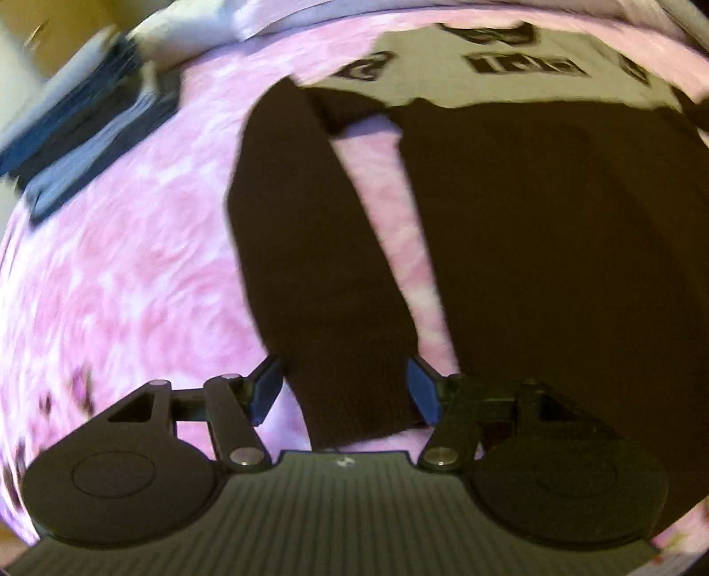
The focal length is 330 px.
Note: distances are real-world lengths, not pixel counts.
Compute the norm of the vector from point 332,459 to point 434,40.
The distance of point 332,459 from point 434,40 is about 44.1 cm.

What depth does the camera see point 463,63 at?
The distance between the lens and point 463,63 is 29.0 cm.

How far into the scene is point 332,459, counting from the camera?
The camera sees point 332,459 at a depth of 6.2 cm.

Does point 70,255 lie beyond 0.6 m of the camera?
no

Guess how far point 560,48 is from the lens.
The distance between the lens and point 560,48 is 29.3 cm.

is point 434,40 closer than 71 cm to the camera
yes

